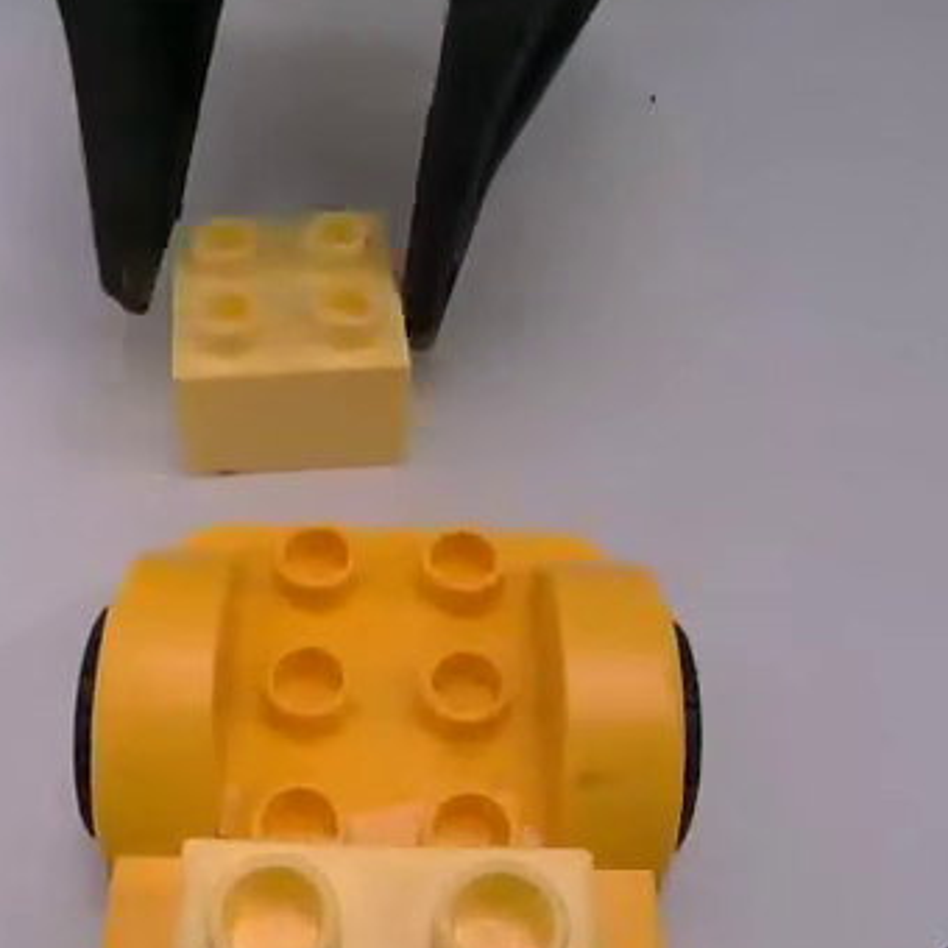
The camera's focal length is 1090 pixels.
(1) How wide is the yellow block located at <294, 369> where the fingers would close on it? In millimeters, please. Just the number.
Solution: 32
(2) Checking: how far is the yellow block located at <294, 369> from my camera right now? In millimeters, please. Just the number.
Solution: 146
